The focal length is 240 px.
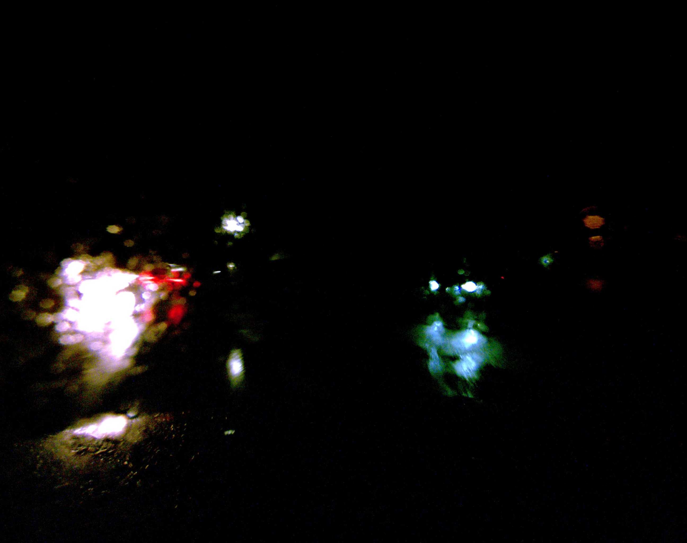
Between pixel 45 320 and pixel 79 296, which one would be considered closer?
pixel 45 320

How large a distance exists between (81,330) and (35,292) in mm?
23979

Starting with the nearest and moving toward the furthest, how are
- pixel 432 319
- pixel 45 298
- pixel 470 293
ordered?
pixel 432 319
pixel 470 293
pixel 45 298

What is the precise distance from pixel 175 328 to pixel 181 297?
406 inches

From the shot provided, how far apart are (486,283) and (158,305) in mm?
18308

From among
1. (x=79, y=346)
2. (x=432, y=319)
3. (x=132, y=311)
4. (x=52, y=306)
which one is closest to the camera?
(x=79, y=346)

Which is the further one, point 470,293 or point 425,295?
point 425,295

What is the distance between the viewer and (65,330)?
7001mm

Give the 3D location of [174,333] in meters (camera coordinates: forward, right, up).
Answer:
(6.80, -4.81, -1.66)

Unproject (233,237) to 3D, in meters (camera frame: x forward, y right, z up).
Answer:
(51.93, -23.98, 7.91)

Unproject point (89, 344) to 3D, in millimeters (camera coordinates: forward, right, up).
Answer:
(5698, -6024, -1656)

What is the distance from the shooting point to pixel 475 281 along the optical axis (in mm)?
10273

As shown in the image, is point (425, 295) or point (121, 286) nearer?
point (425, 295)

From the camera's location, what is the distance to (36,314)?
9954 millimetres

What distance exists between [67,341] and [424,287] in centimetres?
1935

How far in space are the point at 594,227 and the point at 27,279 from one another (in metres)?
74.1

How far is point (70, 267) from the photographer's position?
4406 centimetres

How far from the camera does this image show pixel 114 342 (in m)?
5.73

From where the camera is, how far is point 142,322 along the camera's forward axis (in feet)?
26.7

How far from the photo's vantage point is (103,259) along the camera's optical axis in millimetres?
63023

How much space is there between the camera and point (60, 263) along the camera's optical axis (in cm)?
4262

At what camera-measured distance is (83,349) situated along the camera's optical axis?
17.2ft

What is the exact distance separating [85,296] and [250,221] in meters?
34.9
